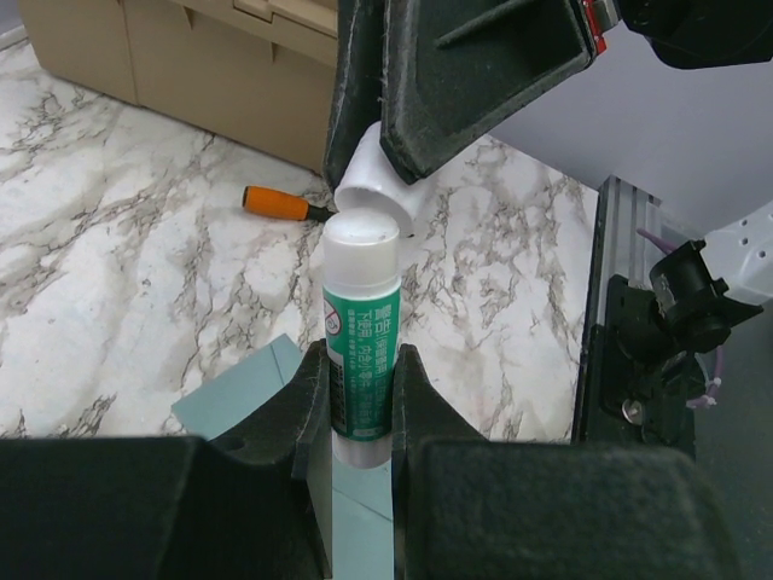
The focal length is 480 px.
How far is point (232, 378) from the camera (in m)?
0.390
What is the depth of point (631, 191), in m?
0.730
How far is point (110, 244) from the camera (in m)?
0.421
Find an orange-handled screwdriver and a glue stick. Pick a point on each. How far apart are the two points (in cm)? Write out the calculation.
Orange-handled screwdriver: at (267, 202), depth ~ 47.3 cm
Glue stick: at (360, 238), depth ~ 10.4 cm
Difference in the image plane ~ 14.2 cm
Depth difference = 47.3 - 10.4 = 36.9 cm
Distance = sqrt(difference in the image plane**2 + depth difference**2) = sqrt(14.2**2 + 36.9**2) = 39.5 cm
